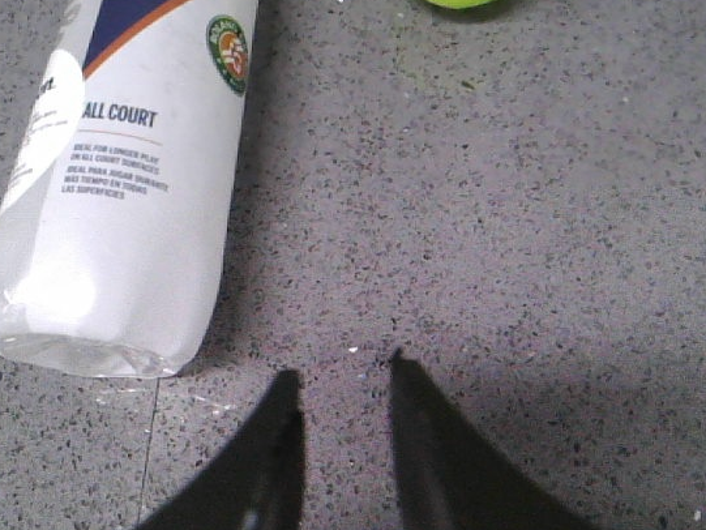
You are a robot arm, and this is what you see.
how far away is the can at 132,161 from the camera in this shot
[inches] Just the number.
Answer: 7.9
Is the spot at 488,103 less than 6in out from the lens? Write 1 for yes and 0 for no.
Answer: 0
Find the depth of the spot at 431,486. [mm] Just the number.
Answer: 94
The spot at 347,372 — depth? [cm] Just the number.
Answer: 24.4
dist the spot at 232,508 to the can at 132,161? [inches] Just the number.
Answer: 6.0
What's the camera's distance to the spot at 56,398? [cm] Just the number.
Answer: 24.3
